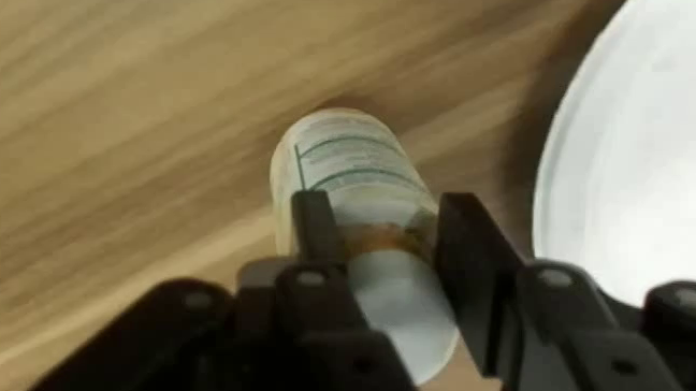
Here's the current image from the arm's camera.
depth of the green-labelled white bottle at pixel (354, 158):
19.7 cm
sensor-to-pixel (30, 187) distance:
26.6 cm
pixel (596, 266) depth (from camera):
28.2 cm
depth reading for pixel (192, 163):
26.7 cm
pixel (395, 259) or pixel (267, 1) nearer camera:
Pixel (395, 259)
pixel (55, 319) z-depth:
29.1 cm
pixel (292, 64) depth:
25.4 cm
